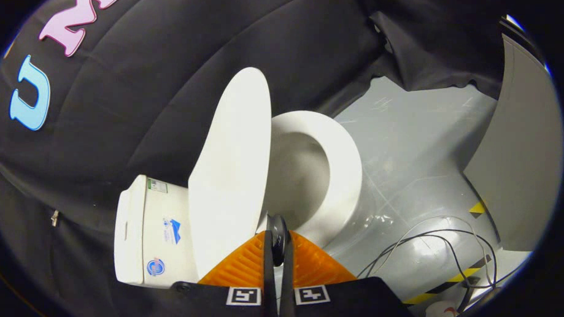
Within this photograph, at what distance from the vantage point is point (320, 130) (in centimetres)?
39.2

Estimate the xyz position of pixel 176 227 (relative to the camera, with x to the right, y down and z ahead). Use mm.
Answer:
(-288, 219, 470)

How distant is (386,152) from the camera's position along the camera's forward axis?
71.5 centimetres

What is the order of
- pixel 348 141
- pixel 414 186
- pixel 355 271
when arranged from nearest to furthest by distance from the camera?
pixel 348 141, pixel 355 271, pixel 414 186

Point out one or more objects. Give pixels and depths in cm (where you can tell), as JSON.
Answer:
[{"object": "seat ring", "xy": [344, 171]}, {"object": "grey floor", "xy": [417, 135], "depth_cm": 66.8}, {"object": "cistern", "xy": [148, 238], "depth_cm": 37.9}]

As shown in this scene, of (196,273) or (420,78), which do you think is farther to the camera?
(420,78)

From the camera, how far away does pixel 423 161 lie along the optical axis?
0.608 m

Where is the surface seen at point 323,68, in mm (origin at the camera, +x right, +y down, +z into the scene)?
(182, -440, 768)

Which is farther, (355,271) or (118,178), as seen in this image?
(118,178)

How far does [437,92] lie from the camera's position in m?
0.691

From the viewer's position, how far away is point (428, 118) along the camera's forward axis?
0.669 m

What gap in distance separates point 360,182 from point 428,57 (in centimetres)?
80.5

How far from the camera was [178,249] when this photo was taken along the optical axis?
41.9cm

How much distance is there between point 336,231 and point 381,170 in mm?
494

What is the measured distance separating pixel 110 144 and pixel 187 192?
1.356ft

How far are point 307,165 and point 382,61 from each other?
837 mm

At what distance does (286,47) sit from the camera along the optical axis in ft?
2.094

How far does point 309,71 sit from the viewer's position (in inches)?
29.65
